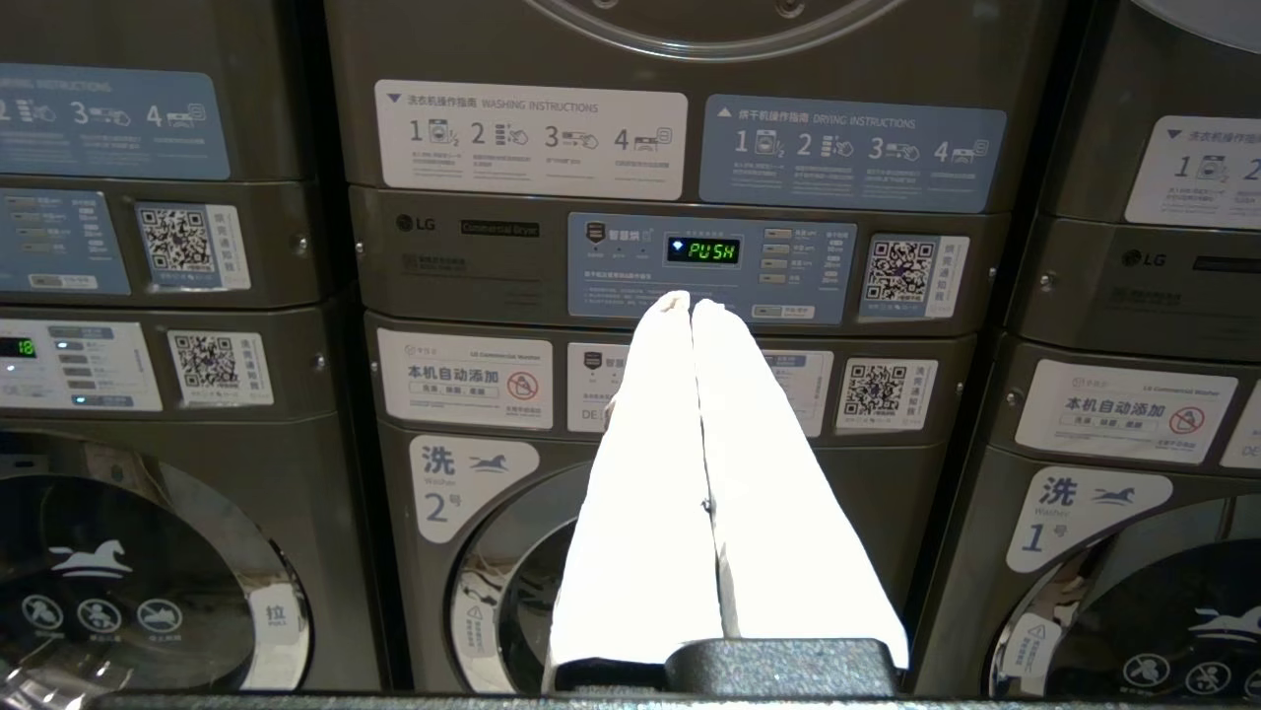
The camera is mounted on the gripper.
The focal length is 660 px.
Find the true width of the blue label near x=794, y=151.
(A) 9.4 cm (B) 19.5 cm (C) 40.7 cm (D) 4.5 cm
A
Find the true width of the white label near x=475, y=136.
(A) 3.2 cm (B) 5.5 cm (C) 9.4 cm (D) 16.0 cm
C
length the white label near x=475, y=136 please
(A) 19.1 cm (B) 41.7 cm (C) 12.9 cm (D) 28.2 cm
D
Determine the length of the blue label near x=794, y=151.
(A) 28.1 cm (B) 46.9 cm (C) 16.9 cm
A
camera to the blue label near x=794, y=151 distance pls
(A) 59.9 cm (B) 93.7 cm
A
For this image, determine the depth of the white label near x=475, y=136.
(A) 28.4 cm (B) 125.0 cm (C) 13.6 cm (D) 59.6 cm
D
